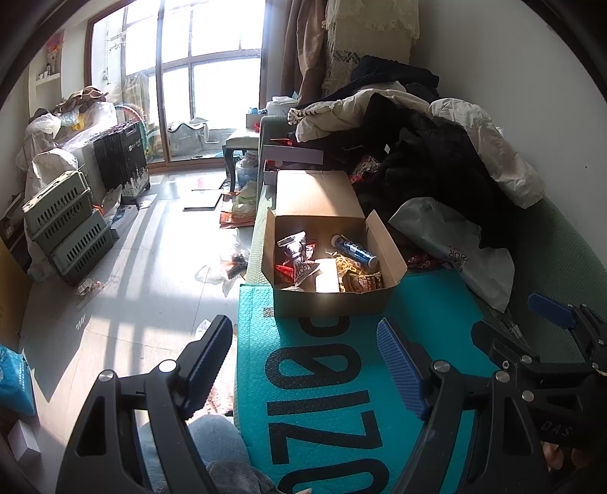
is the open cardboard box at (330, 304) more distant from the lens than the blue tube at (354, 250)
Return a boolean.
False

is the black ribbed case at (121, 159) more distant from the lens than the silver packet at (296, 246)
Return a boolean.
True

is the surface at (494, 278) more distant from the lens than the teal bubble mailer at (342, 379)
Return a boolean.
True

